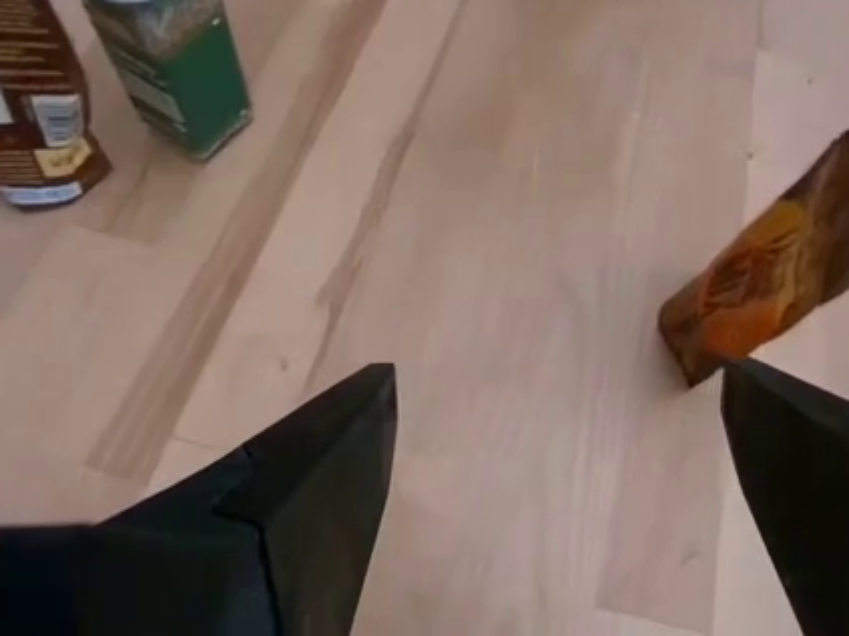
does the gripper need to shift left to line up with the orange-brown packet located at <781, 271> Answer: no
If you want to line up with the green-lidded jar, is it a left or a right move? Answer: Confirmed: left.
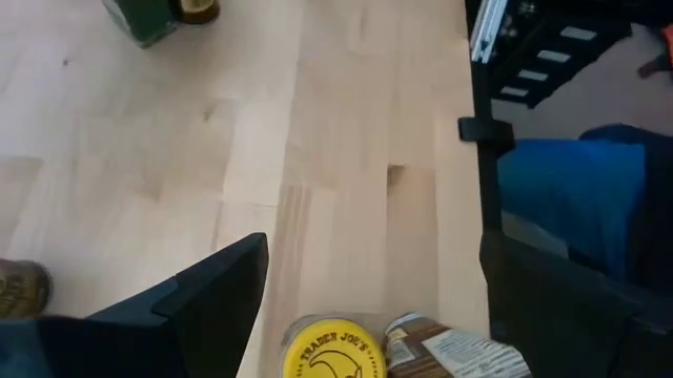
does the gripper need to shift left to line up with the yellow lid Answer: yes
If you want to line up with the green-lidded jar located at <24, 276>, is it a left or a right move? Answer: Confirmed: left.
